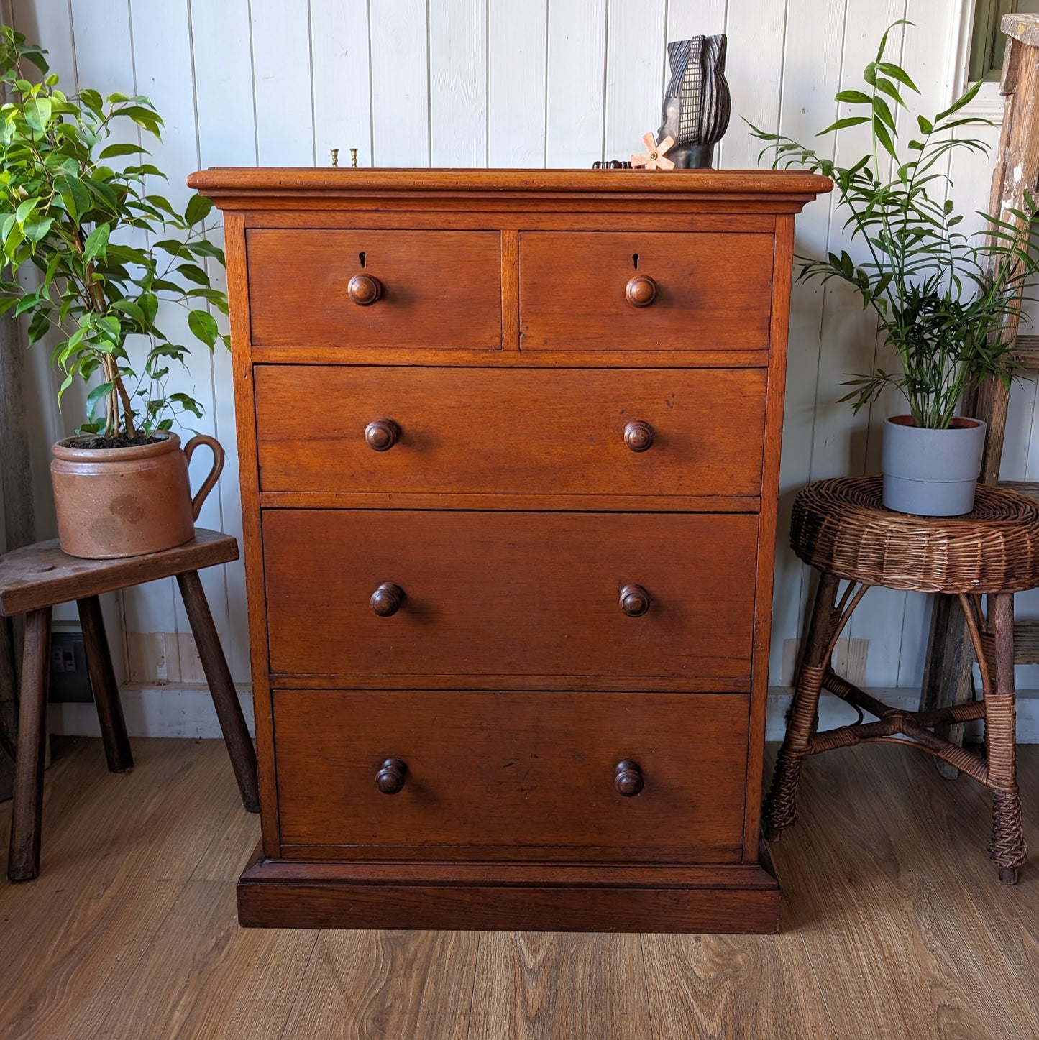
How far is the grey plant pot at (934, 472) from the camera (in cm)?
157.1
